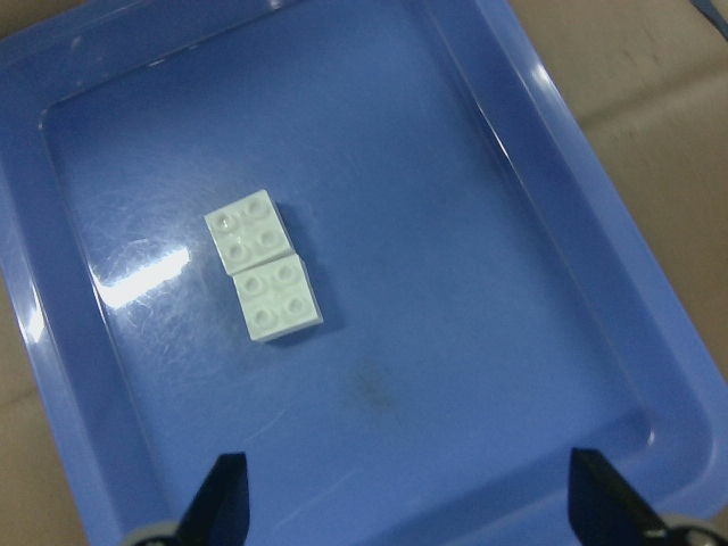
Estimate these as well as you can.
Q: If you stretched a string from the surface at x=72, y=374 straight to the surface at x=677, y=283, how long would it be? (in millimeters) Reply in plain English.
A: The distance is about 282 mm.
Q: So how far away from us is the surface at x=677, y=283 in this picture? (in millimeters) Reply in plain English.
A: About 252 mm.
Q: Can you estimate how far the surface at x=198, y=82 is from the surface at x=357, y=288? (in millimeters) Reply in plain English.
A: Around 143 mm.
